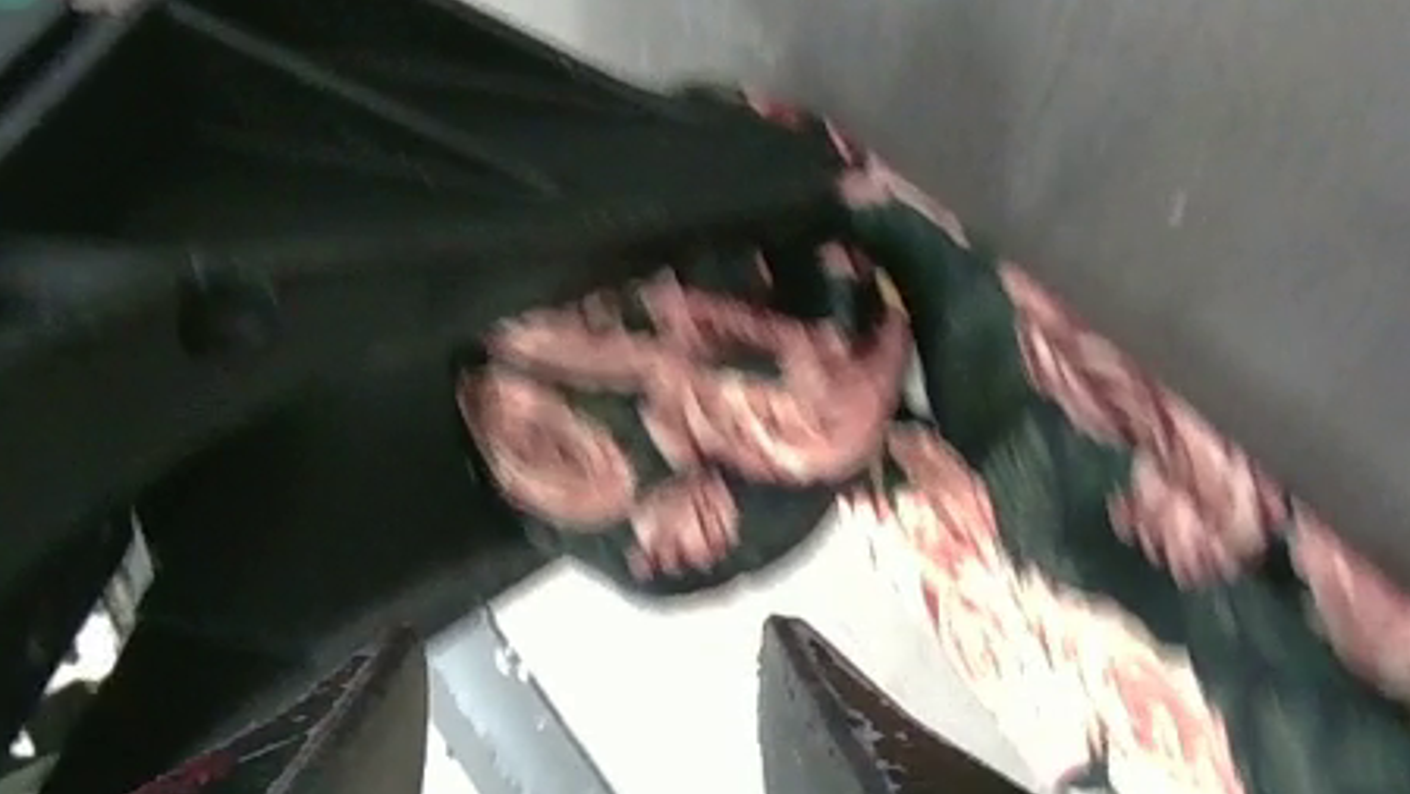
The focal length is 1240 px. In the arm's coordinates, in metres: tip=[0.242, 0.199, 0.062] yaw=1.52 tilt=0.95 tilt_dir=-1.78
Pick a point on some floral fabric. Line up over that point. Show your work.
Floral fabric: pixel (1179, 648)
Where the gripper would land: (685, 595)
Error right in the image ≈ 0.046 m
Error up in the image ≈ 0.014 m (measured in the arm's xy plane; from this camera angle, the point appears below the landing spot)
Image right, in the arm's axes = (cos(yaw), sin(yaw)) = (cos(1.52), sin(1.52)) = (0.051, 0.999)
Image up, in the arm's axes = (-sin(yaw), cos(yaw)) = (-0.999, 0.051)
Move = error right * image right + error up * image up = 0.046 * (0.051, 0.999) + 0.014 * (-0.999, 0.051) = (-0.012, 0.047) m
Goal = tip + move = (0.242, 0.199) + (-0.012, 0.047) = (0.230, 0.246) m
Distance to move = sqrt((-0.012)^2 + 0.047^2) = 0.049 m
Lined up already (within 0.02 m)? 0.049 >= 0.02, so no
